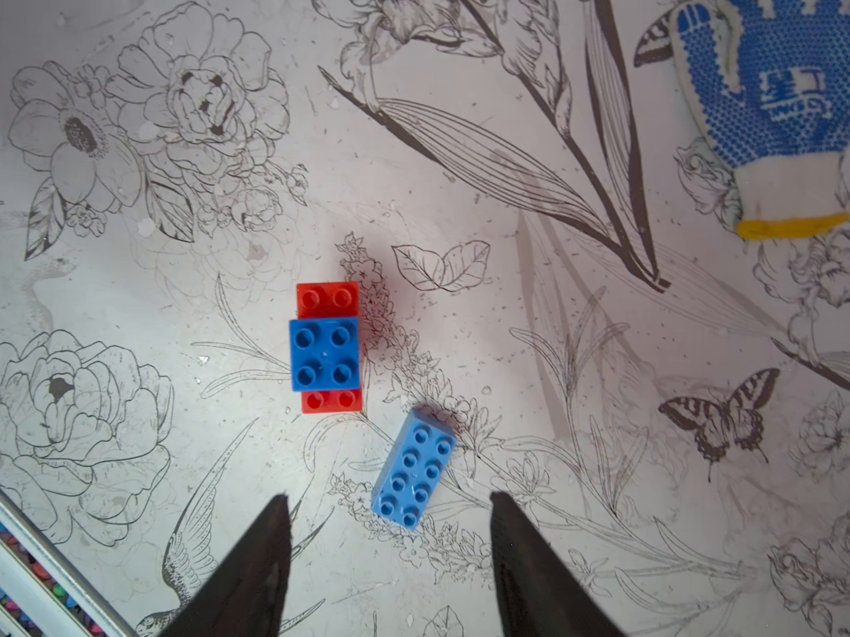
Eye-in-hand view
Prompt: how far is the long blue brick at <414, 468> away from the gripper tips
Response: 14.2 cm.

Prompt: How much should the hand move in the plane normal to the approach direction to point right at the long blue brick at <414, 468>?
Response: 1.3 cm to the right, 9.9 cm down.

